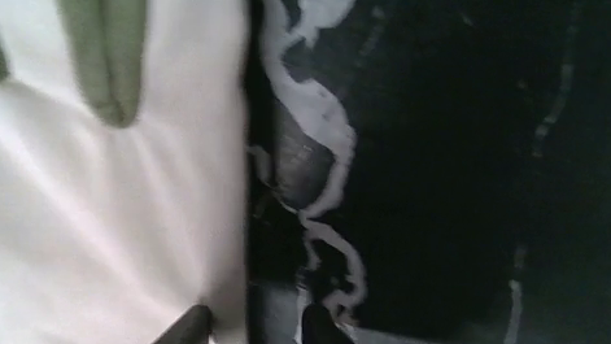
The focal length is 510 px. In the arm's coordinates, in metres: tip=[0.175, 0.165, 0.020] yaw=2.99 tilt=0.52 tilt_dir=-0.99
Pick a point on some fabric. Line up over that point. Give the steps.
Fabric: pixel (33, 238)
Going straight down, the gripper lands at: (268, 299)
Offset right in the picture ≈ -0.071 m
Offset up in the picture ≈ 0.016 m
Picture right, in the arm's axes = (cos(yaw), sin(yaw)) = (cos(2.99), sin(2.99)) = (-0.989, 0.151)
Picture up, in the arm's axes = (-sin(yaw), cos(yaw)) = (-0.151, -0.989)
Move = offset right * picture right + offset up * picture up = -0.071 * (-0.989, 0.151) + 0.016 * (-0.151, -0.989) = (0.068, -0.027) m
Goal = tip + move = (0.175, 0.165) + (0.068, -0.027) = (0.243, 0.138) m
Length of the move = sqrt(0.068^2 + (-0.027)^2) = 0.073 m
Already lined up (within 0.02 m)? 0.073 >= 0.02, so no
